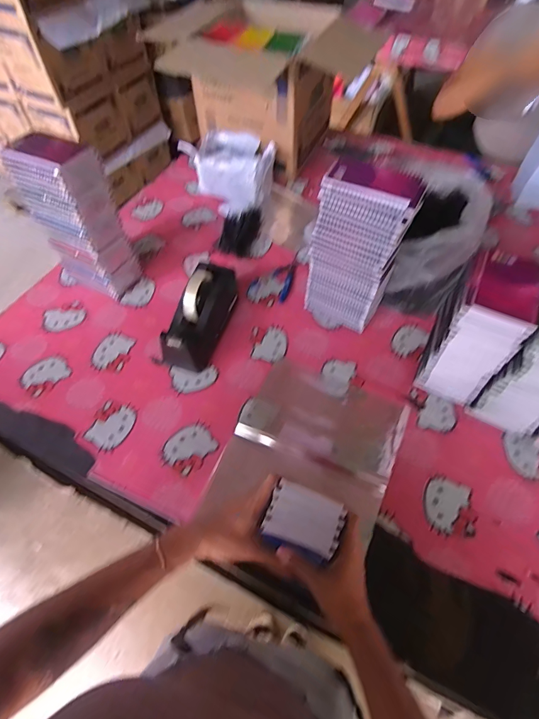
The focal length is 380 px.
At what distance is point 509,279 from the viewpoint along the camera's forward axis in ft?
1.711

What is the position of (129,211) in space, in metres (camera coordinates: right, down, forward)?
(-0.365, -0.387, 0.986)

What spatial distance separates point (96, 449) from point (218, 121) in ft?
2.853

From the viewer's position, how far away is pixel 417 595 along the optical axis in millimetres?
510

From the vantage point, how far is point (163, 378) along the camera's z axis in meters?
0.707

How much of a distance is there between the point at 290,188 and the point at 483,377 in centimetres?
74.5

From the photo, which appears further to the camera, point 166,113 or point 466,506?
point 166,113

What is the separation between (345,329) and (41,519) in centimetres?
136.9

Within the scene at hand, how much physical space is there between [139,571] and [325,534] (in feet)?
0.696

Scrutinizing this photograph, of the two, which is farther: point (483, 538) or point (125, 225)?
point (125, 225)

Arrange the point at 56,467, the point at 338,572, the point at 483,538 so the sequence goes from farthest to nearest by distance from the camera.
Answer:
1. the point at 56,467
2. the point at 483,538
3. the point at 338,572

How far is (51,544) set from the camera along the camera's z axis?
1.409 m

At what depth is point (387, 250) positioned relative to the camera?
582 millimetres

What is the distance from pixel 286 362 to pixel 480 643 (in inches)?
19.08

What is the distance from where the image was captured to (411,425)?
0.647 m

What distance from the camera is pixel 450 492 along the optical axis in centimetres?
58.8

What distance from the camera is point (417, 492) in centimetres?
58.8

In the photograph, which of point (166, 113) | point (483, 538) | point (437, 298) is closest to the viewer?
point (483, 538)

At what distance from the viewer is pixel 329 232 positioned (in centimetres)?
62.0

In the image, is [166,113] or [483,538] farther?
[166,113]

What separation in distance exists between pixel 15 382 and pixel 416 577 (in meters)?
0.738

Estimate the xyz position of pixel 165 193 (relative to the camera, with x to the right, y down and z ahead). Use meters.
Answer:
(-0.285, -0.454, 1.029)

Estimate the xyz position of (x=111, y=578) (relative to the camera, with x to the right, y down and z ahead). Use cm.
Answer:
(-17.2, 23.7, 42.2)
